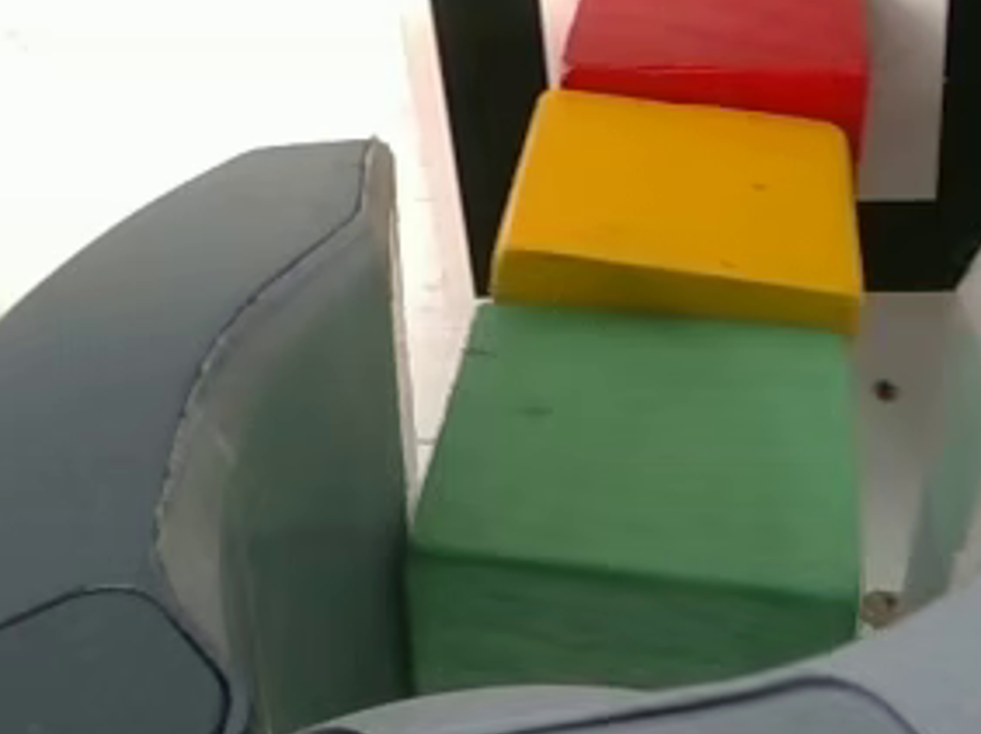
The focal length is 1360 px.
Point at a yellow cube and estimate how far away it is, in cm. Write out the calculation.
Position in the image: (700, 210)
Opposite edges: (511, 193), (854, 225)
Apparent size = sqrt((854 - 511)^2 + (225 - 193)^2) = 344 px
Real size ≈ 3.8 cm
Depth = focal length * real size / apparent size = 1360 * 3.8 / 344 = 15.0 cm
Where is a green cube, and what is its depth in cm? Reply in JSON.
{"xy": [638, 513], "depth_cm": 12.4}
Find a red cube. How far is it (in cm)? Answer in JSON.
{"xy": [676, 33], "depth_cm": 18.7}
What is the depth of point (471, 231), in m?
0.245
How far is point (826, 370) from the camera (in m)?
0.136
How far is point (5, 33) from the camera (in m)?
0.244
